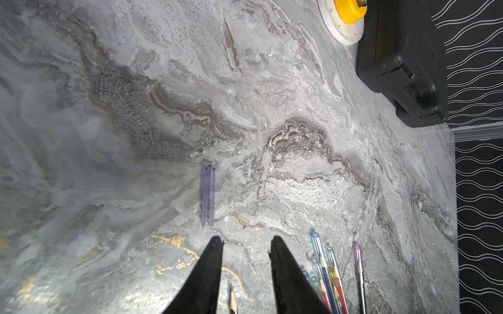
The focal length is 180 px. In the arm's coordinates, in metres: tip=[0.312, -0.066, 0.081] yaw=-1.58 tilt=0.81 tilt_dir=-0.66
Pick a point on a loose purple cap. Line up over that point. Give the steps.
Loose purple cap: at (208, 195)
Spot straight below the gripper: (205, 221)
Offset right in the image ~ 0.002 m
Offset up in the image ~ 0.020 m
Image right, in the arm's axes = (cos(yaw), sin(yaw)) = (cos(-1.58), sin(-1.58)) = (-0.009, -1.000)
Image up, in the arm's axes = (-sin(yaw), cos(yaw)) = (1.000, -0.009)
Move = offset right * image right + offset up * image up = 0.002 * (-0.009, -1.000) + 0.020 * (1.000, -0.009) = (0.020, -0.002) m
Goal = tip + move = (0.312, -0.066) + (0.020, -0.002) = (0.332, -0.068) m
Distance to move = sqrt(0.020**2 + (-0.002)**2) = 0.02010 m
Lined up before moving (within 0.02 m)? 0.02010 >= 0.02, so no
